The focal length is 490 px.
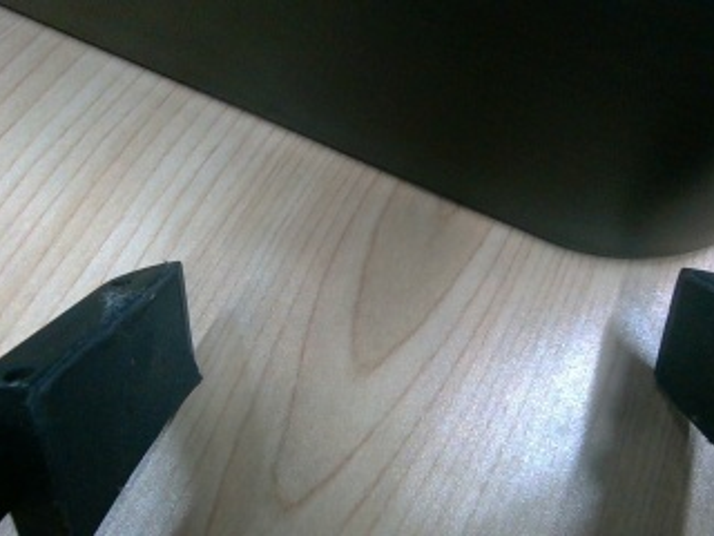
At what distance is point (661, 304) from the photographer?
10.0 centimetres

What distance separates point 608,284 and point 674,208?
2.2 centimetres

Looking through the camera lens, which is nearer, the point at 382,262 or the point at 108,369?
the point at 108,369

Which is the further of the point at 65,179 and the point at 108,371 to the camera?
the point at 65,179

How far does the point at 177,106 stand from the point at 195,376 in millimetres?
72

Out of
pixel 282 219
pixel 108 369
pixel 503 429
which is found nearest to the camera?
pixel 108 369

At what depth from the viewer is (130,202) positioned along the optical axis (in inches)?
4.51

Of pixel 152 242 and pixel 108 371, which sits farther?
pixel 152 242

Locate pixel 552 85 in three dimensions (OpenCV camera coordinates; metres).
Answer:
(0.030, -0.028, 0.073)

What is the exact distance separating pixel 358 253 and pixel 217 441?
4.7 cm

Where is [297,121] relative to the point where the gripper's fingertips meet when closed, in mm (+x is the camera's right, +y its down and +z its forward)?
(-29, -42, 2)

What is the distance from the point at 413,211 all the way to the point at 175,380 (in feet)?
0.201

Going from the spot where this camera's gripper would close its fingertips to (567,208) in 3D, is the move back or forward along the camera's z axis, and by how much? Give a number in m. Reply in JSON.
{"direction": "back", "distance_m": 0.020}

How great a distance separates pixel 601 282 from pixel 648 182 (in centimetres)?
2.8

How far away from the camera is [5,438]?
2.18 inches

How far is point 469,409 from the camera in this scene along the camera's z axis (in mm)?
92

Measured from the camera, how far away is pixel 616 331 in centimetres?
9.8

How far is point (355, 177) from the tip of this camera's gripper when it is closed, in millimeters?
33

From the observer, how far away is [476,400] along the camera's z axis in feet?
0.305

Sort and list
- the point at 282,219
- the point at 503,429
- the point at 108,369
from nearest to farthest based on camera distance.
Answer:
1. the point at 108,369
2. the point at 503,429
3. the point at 282,219

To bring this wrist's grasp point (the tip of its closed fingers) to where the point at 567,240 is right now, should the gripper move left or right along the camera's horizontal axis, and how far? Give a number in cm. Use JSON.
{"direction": "right", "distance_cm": 3.1}

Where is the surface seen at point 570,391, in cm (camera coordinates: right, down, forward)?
(4.2, 2.4, 9.3)

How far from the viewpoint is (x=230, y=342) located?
99mm

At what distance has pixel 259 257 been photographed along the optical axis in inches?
4.23

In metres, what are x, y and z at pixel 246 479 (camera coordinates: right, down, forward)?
(-0.020, 0.038, 0.089)

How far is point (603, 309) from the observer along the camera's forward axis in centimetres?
10.0

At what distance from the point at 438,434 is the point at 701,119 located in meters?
0.067
